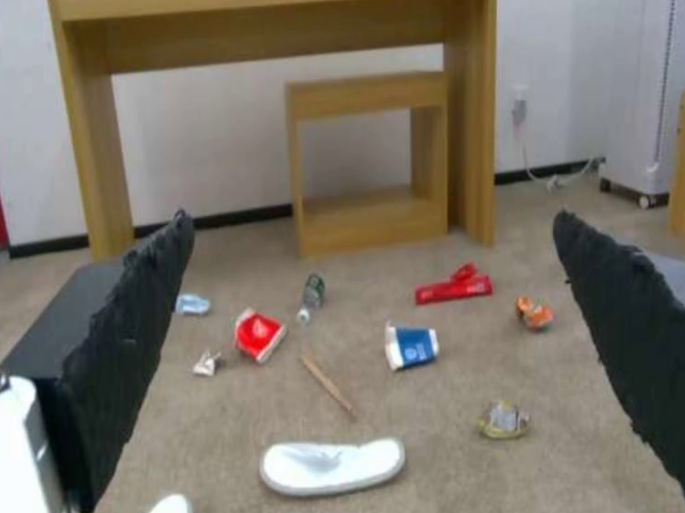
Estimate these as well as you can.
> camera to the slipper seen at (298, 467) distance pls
77.6 cm.
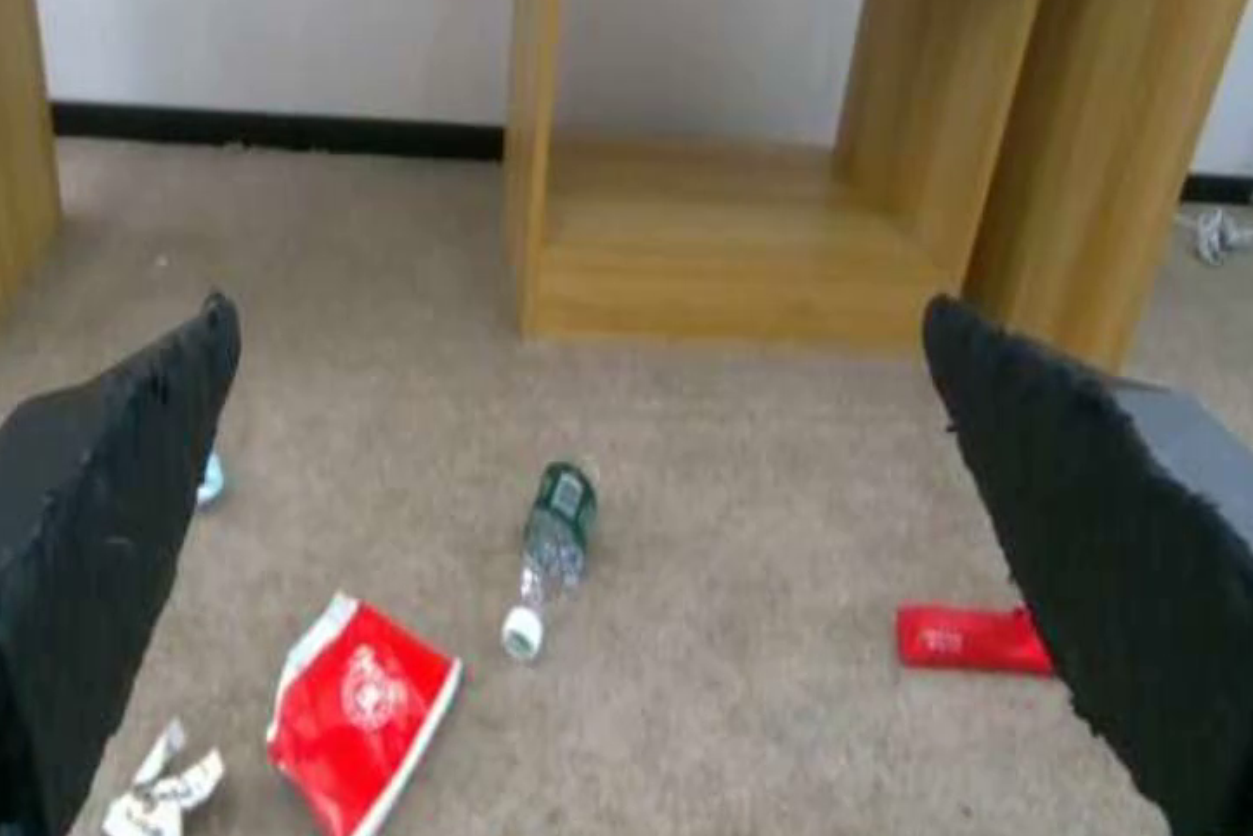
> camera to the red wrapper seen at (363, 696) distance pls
59.1 cm.
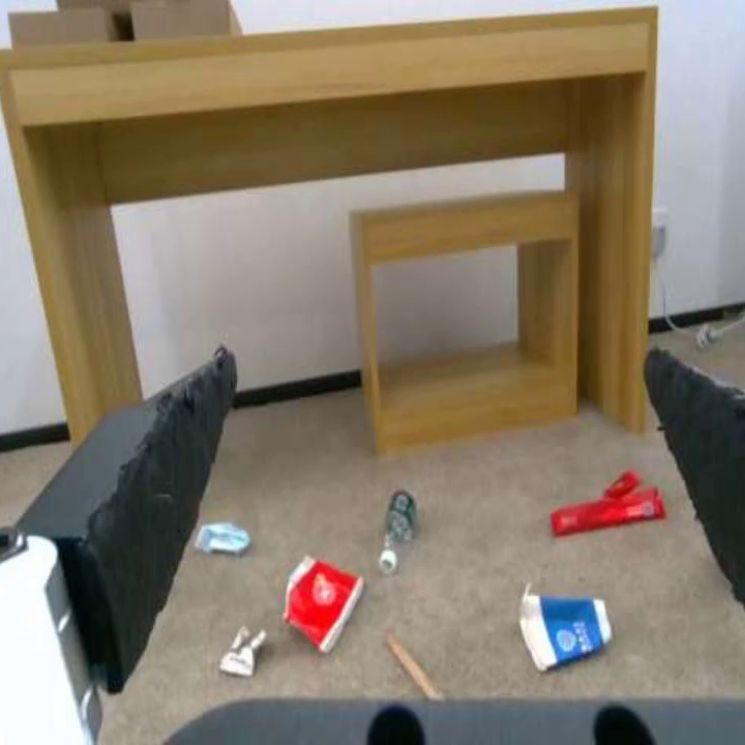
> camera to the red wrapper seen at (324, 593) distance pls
83.7 cm.
